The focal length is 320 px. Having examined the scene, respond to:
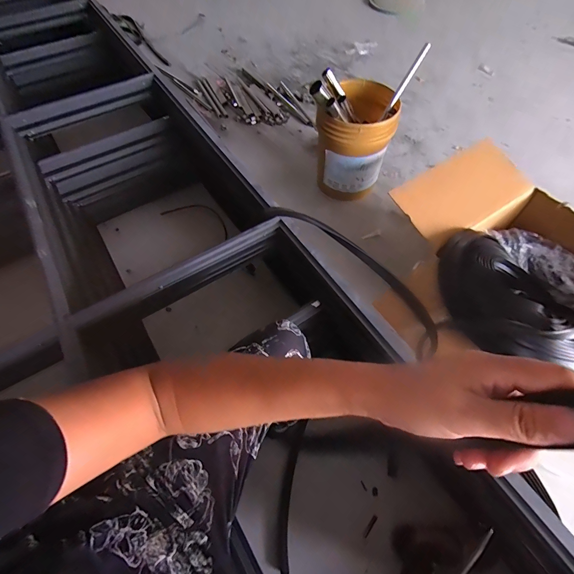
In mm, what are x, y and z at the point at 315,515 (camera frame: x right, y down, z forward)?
(75, 596, 827)

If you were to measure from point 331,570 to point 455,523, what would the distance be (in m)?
0.321

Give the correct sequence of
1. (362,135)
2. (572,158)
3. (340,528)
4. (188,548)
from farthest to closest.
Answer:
(572,158) > (362,135) > (340,528) > (188,548)

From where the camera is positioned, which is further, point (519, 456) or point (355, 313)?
point (355, 313)

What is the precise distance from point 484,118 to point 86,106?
1962mm

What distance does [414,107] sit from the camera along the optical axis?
1766 mm

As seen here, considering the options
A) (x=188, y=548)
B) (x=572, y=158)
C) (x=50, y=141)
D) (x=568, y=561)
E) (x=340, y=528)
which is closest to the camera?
(x=188, y=548)

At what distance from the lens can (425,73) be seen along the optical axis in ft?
6.397

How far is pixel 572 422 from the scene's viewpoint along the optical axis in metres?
0.171

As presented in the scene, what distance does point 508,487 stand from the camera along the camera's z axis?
55.7cm

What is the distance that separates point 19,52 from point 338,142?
1.723 m

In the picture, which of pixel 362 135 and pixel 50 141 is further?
pixel 50 141

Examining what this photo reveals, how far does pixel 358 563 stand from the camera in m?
0.778

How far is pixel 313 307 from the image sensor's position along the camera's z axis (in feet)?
2.629

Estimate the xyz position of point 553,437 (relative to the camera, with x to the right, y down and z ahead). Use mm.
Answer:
(147, 83, 175)

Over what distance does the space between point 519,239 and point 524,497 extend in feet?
2.832

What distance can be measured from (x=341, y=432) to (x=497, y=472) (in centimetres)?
77.9

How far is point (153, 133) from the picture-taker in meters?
1.319

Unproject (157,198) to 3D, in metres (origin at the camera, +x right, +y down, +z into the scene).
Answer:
(-0.596, -0.406, 1.465)

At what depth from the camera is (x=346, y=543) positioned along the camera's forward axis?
2.627 feet

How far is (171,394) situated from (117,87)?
147.6 centimetres

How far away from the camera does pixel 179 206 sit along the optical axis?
1.483 m
